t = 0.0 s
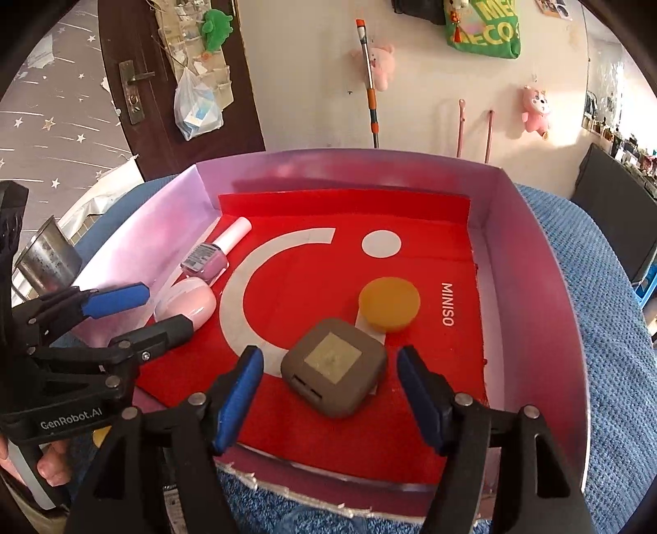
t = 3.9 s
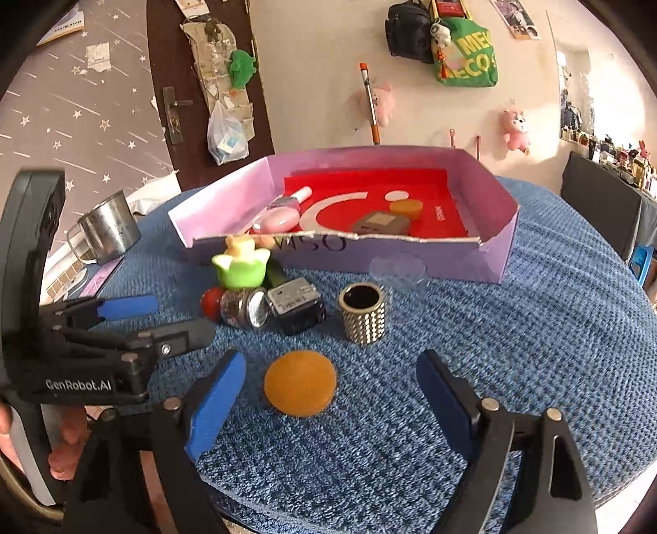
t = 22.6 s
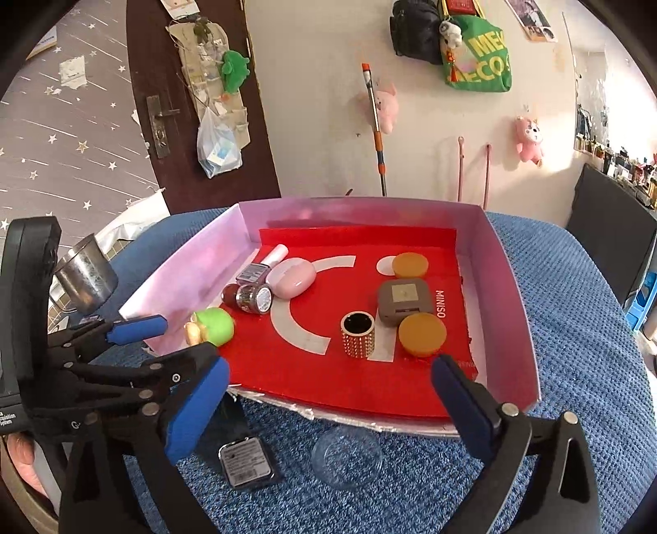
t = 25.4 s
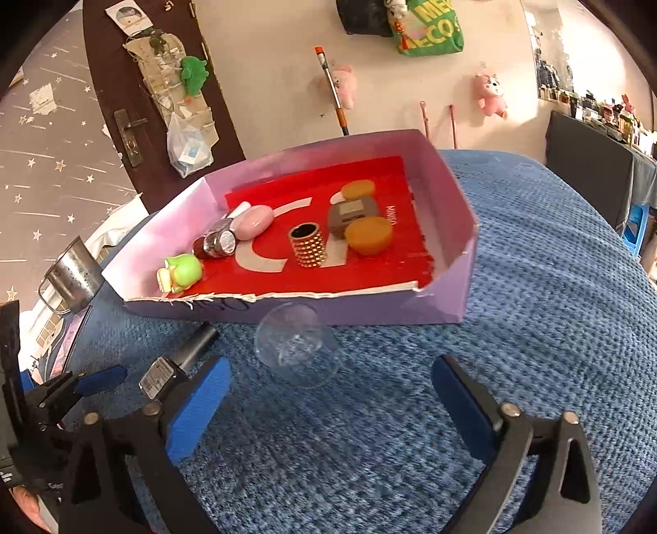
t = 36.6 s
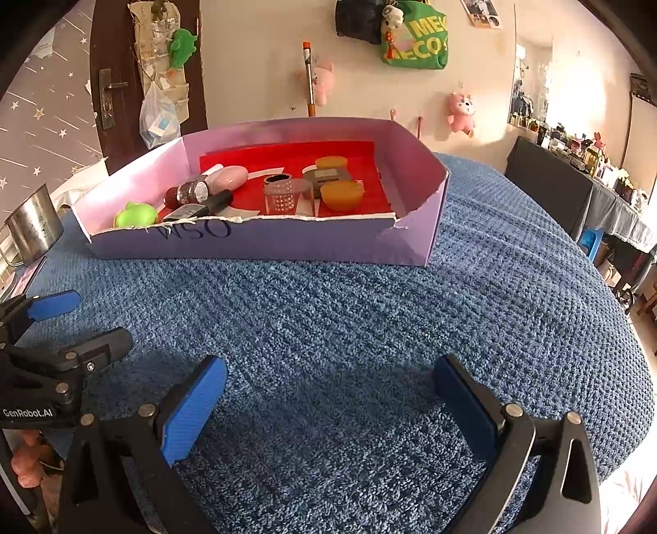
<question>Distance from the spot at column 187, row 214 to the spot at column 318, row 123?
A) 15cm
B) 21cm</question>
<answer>B) 21cm</answer>
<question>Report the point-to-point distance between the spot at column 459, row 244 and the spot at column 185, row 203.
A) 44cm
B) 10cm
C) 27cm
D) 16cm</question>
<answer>C) 27cm</answer>
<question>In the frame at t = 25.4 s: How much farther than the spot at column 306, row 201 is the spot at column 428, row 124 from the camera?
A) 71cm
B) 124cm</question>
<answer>A) 71cm</answer>
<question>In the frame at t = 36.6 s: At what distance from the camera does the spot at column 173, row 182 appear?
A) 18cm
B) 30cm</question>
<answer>B) 30cm</answer>
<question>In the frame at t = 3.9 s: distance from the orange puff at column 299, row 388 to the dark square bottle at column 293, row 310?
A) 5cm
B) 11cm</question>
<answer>A) 5cm</answer>
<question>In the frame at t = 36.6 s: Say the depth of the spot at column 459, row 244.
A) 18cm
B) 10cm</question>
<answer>A) 18cm</answer>
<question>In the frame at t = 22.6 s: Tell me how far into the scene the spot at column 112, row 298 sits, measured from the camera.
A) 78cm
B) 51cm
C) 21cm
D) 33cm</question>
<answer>D) 33cm</answer>
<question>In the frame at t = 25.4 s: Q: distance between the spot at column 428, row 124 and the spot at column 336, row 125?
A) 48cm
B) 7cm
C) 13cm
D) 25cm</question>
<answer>A) 48cm</answer>
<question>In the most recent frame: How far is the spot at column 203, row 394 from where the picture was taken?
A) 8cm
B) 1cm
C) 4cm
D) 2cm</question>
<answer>A) 8cm</answer>
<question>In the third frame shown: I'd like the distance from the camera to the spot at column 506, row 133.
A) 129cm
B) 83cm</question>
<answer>B) 83cm</answer>
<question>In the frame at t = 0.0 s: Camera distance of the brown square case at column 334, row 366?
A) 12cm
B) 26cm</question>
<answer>A) 12cm</answer>
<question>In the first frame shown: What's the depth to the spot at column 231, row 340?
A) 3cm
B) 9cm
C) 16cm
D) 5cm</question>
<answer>C) 16cm</answer>
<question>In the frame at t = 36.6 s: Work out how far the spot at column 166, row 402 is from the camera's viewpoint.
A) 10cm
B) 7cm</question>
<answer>B) 7cm</answer>
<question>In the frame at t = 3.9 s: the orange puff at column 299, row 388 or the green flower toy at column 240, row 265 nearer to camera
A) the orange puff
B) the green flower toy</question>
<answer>A) the orange puff</answer>
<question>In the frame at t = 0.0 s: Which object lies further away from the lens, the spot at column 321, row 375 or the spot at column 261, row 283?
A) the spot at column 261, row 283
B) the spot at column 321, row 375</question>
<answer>A) the spot at column 261, row 283</answer>
